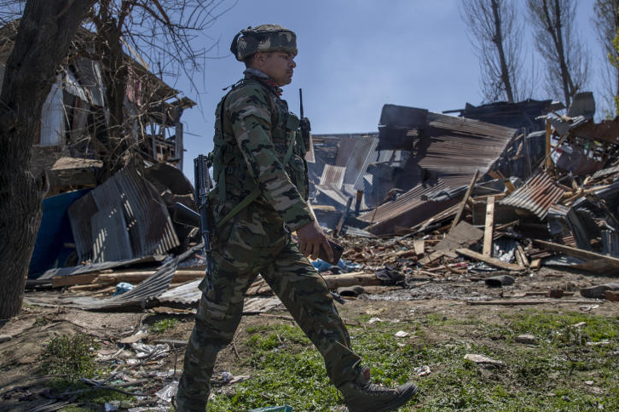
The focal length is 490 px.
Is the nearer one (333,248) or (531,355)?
(333,248)

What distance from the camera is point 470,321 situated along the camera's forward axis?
4223 mm

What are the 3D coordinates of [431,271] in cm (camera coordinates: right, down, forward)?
(214, 116, 851)

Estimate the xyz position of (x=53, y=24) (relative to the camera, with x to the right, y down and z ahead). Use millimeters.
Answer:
(-2290, -1629, 4340)

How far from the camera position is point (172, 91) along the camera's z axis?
8.33 meters

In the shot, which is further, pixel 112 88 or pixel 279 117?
pixel 112 88

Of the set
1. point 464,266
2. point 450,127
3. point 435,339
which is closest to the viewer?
point 435,339

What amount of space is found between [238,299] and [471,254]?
24.0 ft

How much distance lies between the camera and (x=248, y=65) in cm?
258

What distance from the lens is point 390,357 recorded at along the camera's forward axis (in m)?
3.38

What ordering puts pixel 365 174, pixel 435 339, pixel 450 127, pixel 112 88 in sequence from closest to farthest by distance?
pixel 435 339 < pixel 112 88 < pixel 450 127 < pixel 365 174

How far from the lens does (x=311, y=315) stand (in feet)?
7.73

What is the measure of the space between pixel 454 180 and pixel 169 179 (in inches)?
312

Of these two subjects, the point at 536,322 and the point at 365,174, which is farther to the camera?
the point at 365,174

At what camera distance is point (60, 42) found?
443 cm

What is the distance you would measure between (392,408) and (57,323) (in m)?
3.44

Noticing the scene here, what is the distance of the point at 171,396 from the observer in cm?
312

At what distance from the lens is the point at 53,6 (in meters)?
4.37

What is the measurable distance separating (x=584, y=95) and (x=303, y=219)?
1367 cm

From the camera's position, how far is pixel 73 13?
4461 mm

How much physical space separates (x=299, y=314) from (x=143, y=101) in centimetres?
901

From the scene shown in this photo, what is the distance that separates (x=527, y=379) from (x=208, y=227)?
2.06 meters

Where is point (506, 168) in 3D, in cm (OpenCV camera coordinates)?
(600, -116, 1475)
